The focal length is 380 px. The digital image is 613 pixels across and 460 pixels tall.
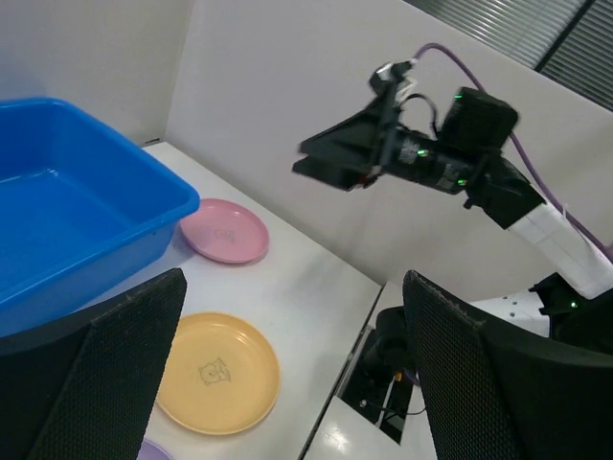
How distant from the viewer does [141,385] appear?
0.359ft

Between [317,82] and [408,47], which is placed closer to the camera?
[408,47]

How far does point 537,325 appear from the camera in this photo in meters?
0.52

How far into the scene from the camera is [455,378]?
0.309ft

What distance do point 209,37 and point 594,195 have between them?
0.88 metres

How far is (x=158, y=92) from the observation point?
3.096 ft

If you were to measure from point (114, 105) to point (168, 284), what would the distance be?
87.0 centimetres

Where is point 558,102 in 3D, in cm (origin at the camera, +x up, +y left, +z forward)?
(23.4, -44.9, 66.2)

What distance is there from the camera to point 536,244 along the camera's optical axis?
0.46 meters

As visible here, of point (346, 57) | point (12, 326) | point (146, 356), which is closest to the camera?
point (146, 356)

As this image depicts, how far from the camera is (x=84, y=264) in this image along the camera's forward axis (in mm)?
461

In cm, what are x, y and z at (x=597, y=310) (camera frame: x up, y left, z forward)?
(-9.7, -36.9, 47.2)

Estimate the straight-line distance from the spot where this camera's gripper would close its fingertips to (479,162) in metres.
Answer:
0.36

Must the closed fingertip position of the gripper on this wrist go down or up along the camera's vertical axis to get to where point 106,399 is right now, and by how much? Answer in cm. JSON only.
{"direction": "down", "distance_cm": 2.4}

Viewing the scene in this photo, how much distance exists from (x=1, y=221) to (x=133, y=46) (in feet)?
1.46

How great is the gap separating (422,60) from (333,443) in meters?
0.69

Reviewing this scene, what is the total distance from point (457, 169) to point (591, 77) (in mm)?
1978

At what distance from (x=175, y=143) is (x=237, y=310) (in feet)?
1.92

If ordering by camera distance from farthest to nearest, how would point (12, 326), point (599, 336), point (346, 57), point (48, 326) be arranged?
point (346, 57) > point (599, 336) > point (12, 326) > point (48, 326)

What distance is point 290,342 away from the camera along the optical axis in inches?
26.83

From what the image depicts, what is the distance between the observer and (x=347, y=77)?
31.23 inches

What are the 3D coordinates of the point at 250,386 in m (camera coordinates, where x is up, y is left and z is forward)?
(-0.238, 0.087, 0.583)

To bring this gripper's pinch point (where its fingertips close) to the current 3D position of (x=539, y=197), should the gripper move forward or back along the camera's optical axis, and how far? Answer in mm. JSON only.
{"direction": "forward", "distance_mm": 291}

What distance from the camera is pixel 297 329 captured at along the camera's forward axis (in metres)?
0.71

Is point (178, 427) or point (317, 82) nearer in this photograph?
point (178, 427)

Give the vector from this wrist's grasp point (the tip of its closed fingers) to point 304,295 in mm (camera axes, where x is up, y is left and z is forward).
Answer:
(-113, -1, 641)

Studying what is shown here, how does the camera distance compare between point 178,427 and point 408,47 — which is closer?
point 178,427
